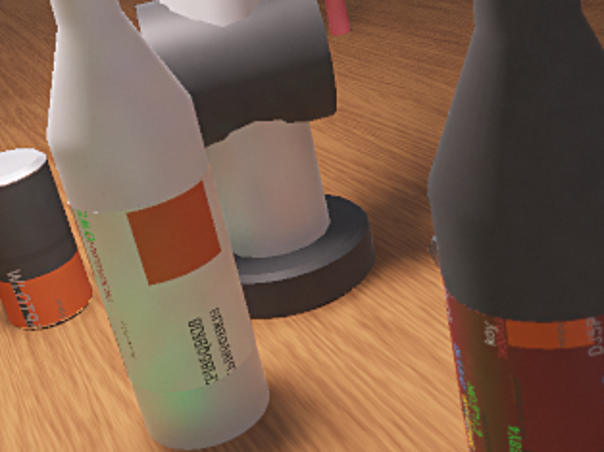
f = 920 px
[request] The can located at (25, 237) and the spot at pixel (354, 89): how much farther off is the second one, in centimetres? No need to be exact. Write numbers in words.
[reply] thirty-nine centimetres
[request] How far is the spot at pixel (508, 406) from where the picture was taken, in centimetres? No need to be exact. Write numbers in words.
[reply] thirty-one centimetres
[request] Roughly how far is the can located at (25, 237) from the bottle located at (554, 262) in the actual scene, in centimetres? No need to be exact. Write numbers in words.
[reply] forty-five centimetres
